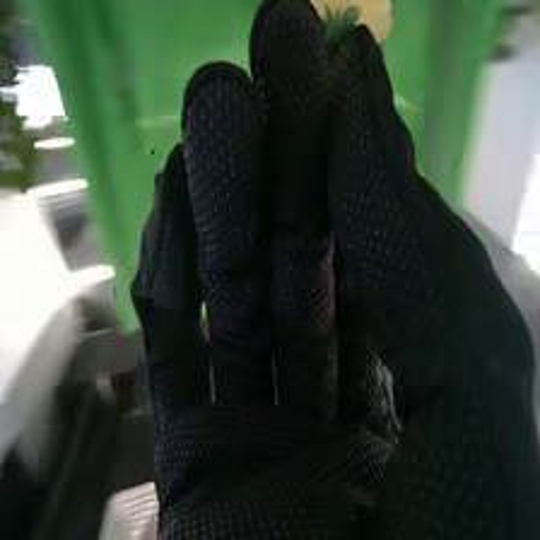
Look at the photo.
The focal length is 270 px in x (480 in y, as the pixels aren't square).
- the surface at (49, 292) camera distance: 2.7 m
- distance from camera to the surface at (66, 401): 2.7 m
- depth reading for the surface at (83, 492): 2.2 m
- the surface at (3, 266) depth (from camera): 2.3 m
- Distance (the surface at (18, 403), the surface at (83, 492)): 0.7 m
